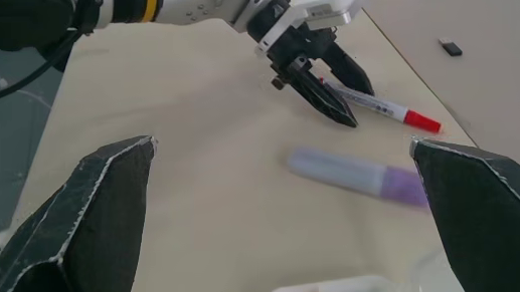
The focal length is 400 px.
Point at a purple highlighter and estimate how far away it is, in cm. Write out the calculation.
Location: (360, 176)
Opposite edges: (355, 191), (363, 160)
Size in the image = sqrt((363 - 355)^2 + (191 - 160)^2) = 32 px
Real size: about 2.6 cm
Distance from the camera = focal length * real size / size in the image = 400 * 2.6 / 32 = 32.5 cm
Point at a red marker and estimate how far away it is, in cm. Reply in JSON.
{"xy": [404, 115], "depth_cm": 36.8}
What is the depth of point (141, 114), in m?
0.391
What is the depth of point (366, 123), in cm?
37.4
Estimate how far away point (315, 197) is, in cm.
31.1
